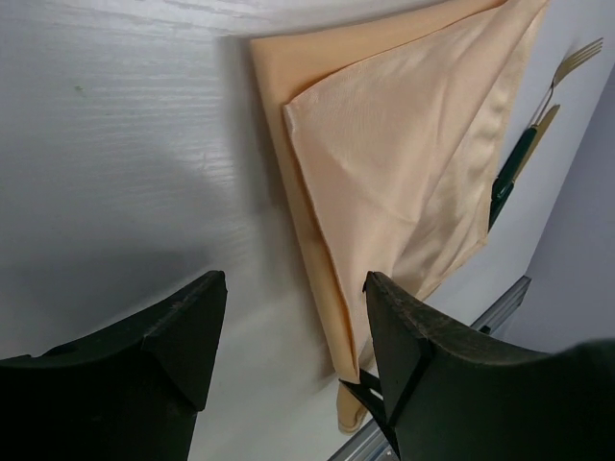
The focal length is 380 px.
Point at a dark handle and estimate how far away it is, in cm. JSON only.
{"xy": [513, 163], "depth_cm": 37.6}
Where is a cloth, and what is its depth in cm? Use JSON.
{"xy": [396, 103], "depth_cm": 19.7}
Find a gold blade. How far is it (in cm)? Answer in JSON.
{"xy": [541, 129], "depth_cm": 40.4}
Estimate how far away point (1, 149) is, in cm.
9.5
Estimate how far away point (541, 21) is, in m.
0.300
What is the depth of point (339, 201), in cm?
18.7
